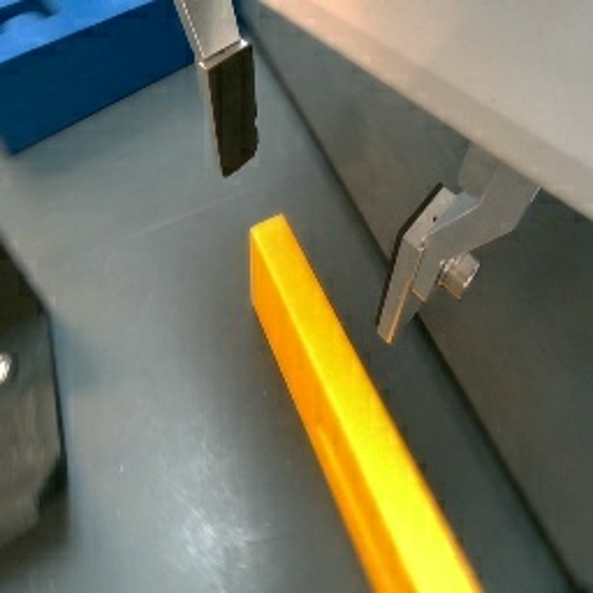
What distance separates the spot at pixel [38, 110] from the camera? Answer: 10.8 inches
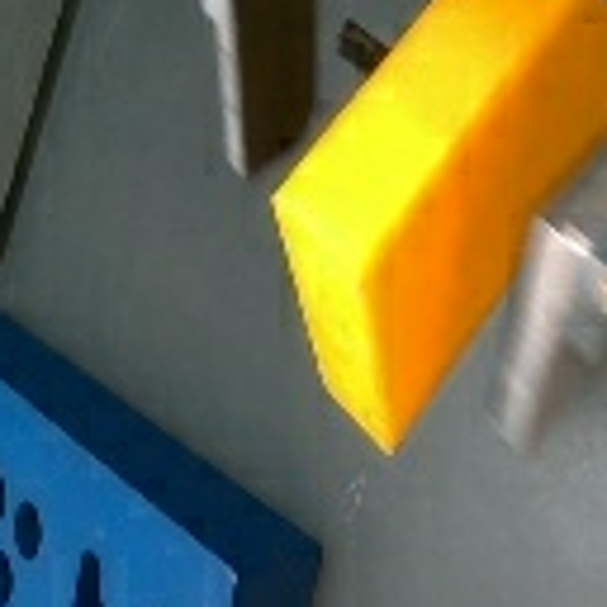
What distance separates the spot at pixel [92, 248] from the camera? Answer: 14.4 inches
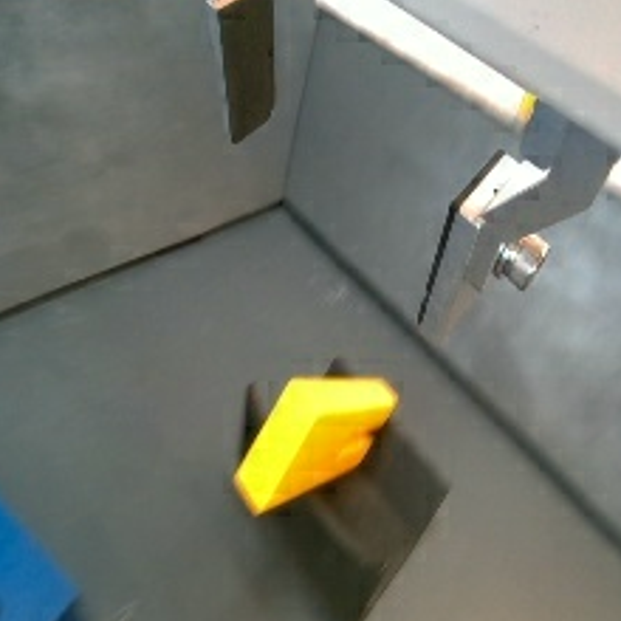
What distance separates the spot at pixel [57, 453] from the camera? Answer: 12.7 inches
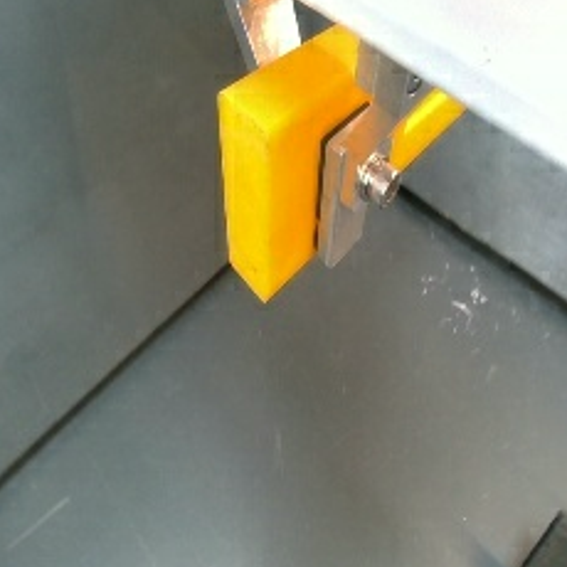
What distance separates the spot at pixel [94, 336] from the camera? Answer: 8.6 inches
